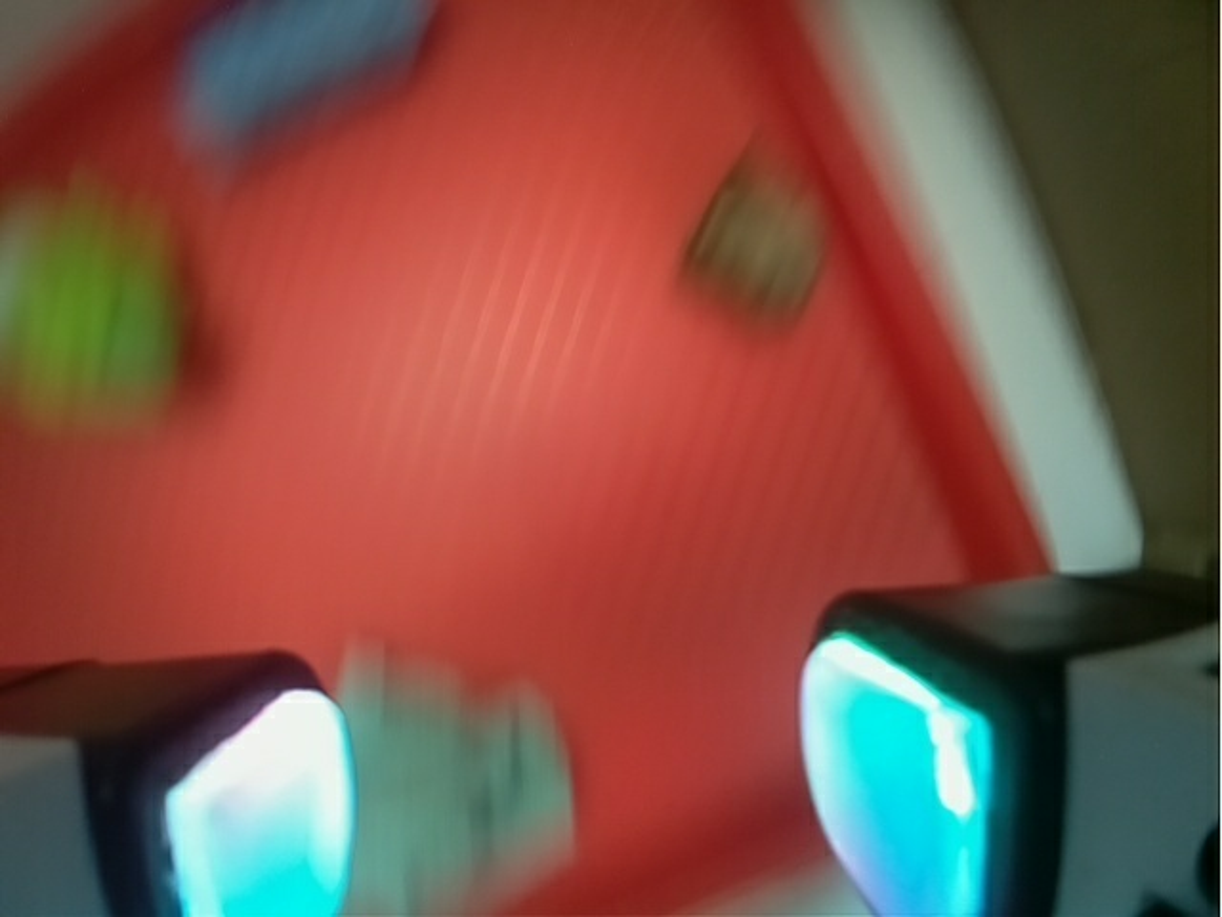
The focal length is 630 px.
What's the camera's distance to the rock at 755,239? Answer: Approx. 174 mm.
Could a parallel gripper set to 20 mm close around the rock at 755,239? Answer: No.
